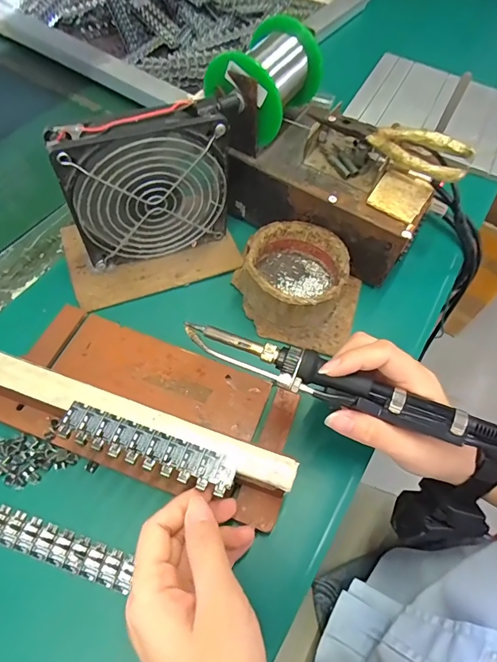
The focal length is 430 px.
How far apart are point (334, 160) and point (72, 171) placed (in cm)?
20.5

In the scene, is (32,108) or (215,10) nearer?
(32,108)

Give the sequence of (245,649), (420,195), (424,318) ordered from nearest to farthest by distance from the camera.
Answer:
(245,649)
(420,195)
(424,318)

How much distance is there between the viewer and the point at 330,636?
0.306 metres

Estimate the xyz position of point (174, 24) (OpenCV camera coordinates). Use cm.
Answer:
(-9.9, -41.0, 57.0)

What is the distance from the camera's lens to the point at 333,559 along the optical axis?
42.5cm

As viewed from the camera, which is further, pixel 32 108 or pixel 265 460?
pixel 32 108

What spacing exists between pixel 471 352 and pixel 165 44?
4.066 ft

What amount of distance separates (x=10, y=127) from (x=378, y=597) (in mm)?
580

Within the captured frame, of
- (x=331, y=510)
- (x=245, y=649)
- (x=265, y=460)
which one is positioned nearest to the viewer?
(x=245, y=649)

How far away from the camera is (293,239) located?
1.232ft

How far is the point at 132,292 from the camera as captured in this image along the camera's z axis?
1.180ft

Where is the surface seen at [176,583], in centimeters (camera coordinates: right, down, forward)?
(-3.6, 12.6, 21.3)

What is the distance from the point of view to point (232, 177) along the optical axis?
0.366 m

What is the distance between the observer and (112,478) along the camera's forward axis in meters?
0.282

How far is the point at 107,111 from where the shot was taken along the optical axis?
1.614ft

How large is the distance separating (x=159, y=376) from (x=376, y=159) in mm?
247

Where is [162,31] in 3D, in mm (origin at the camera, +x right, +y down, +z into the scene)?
(-115, -398, 567)

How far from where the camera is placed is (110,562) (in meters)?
0.258

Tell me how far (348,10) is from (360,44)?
0.107 meters

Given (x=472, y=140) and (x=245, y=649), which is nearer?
(x=245, y=649)

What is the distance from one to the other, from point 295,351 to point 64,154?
7.55 inches

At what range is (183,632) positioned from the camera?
191 mm
